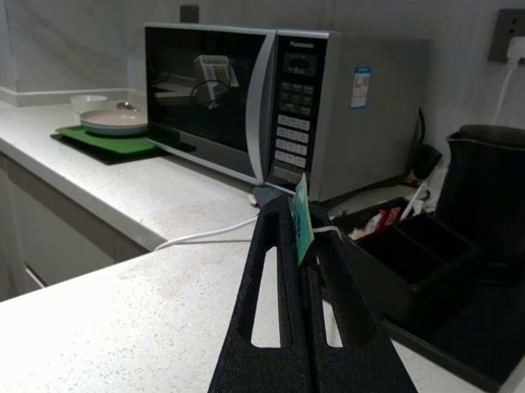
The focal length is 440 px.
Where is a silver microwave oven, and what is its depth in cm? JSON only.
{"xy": [278, 104], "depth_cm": 68.8}
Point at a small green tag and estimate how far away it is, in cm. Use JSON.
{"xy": [303, 248], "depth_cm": 10.6}
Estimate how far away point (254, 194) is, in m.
0.75
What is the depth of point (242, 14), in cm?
115.1
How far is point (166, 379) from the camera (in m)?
0.39
